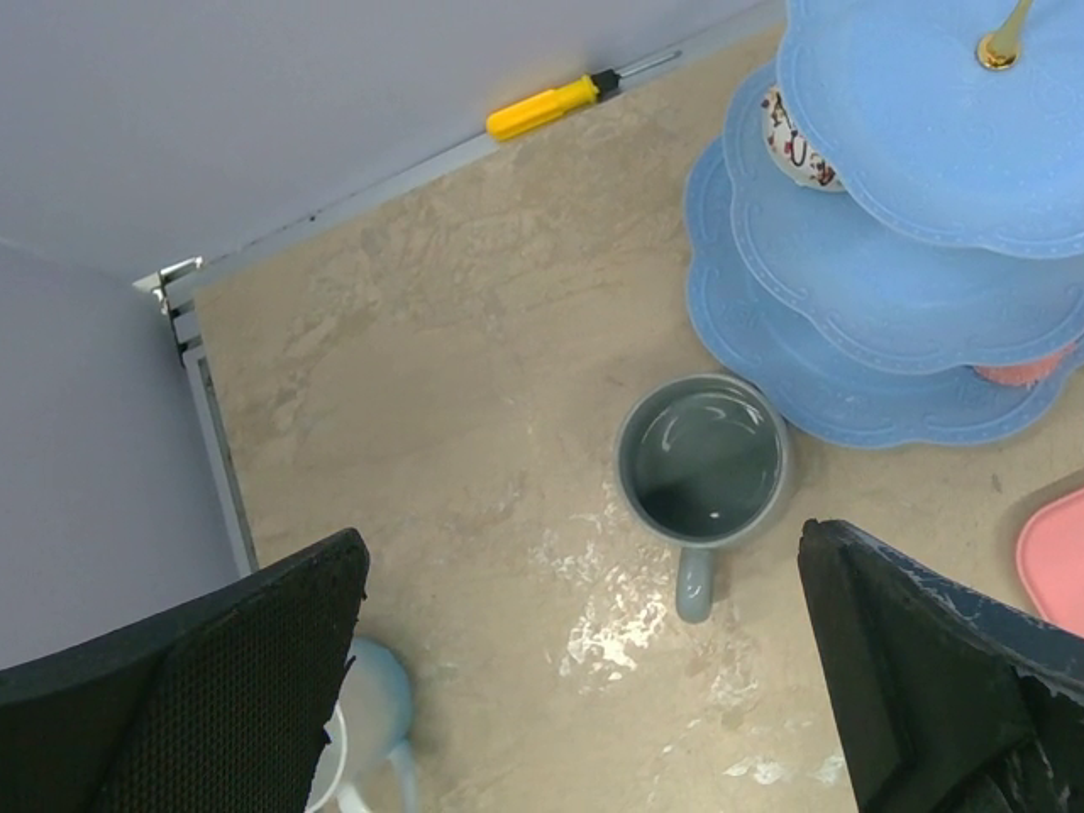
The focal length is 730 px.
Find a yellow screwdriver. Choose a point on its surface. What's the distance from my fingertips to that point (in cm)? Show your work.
Where the fingertips would meet: at (594, 537), depth ≈ 14.8 cm
Yellow screwdriver: at (593, 88), depth ≈ 51.1 cm
Ahead = object depth - fingertip depth = 51.1 - 14.8 = 36.3 cm
Right of the fingertips ≈ -2.0 cm
Down from the fingertips ≈ -25.4 cm
Straight-line distance = √(ahead² + right² + down²) = √(36.3² + (-2.0)² + (-25.4)²) = 44.3 cm
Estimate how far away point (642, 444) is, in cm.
40.5
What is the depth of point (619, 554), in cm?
46.0
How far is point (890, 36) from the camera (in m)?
0.260
